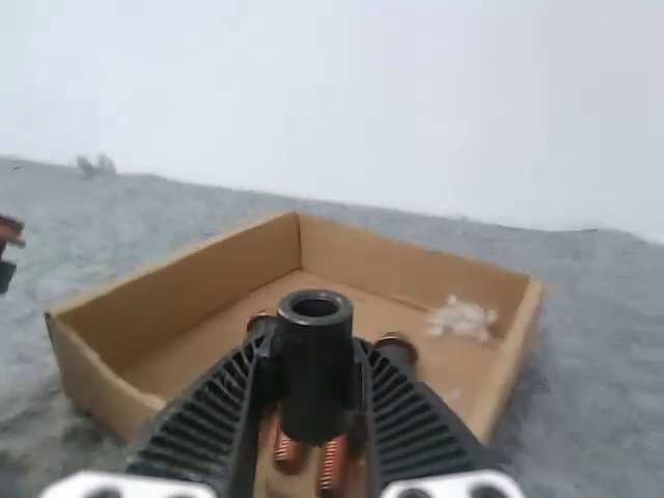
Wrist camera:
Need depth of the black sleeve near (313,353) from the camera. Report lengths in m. 0.110 metres
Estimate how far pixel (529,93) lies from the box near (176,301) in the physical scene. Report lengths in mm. 300 millimetres
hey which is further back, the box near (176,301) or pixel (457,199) pixel (457,199)
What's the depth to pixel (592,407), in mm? 206 millimetres
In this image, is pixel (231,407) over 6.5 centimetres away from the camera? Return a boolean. true
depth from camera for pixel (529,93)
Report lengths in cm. 36.2 centimetres
